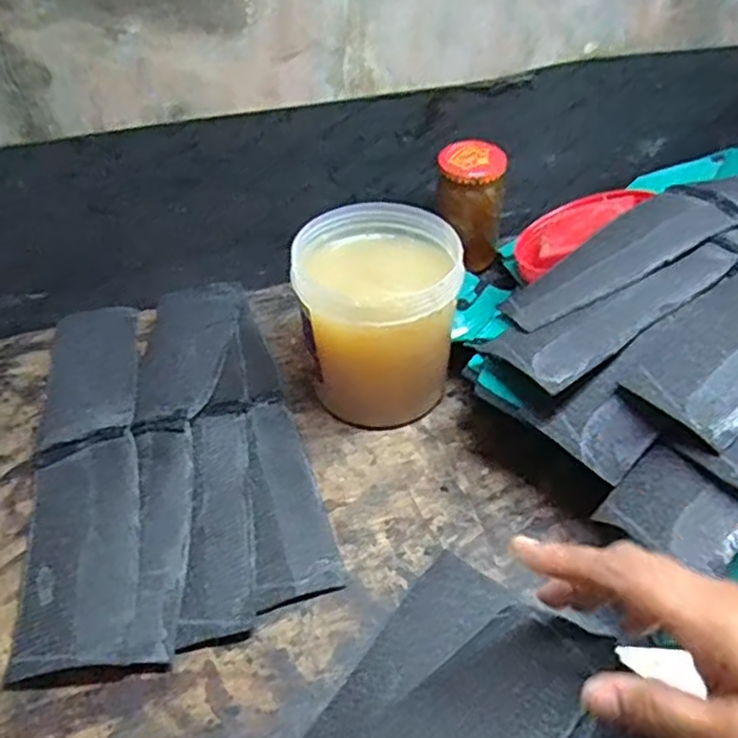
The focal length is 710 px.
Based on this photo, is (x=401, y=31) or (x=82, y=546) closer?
(x=82, y=546)

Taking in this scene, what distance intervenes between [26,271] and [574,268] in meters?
0.489

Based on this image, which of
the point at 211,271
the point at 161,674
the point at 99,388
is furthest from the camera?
the point at 211,271

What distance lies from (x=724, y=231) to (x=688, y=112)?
322 millimetres

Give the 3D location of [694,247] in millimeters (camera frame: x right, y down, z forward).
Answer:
(226, -84, 495)

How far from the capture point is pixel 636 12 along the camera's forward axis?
0.670m

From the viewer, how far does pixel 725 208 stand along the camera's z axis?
51.2 centimetres

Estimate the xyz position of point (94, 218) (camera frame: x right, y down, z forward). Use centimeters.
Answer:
(-25.2, -13.8, 65.4)

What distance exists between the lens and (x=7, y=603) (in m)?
0.450

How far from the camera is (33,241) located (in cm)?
64.8

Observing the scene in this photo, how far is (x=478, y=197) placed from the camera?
637 mm

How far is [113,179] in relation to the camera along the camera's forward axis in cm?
63.7

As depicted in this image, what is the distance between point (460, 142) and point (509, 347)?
255 millimetres

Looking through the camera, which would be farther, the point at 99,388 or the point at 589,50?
the point at 589,50

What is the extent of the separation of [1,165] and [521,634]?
21.65 inches

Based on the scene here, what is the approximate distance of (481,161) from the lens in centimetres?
63.4

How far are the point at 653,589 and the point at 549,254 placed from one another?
34.4 cm

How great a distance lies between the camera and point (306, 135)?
646mm

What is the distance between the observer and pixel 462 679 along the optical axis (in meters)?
0.351

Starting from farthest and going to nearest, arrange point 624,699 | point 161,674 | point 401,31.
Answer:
1. point 401,31
2. point 161,674
3. point 624,699

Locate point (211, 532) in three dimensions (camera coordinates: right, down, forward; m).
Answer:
(-0.104, 0.108, 0.473)

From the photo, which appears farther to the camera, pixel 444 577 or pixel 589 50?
pixel 589 50

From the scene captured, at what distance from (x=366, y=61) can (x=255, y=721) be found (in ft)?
1.715
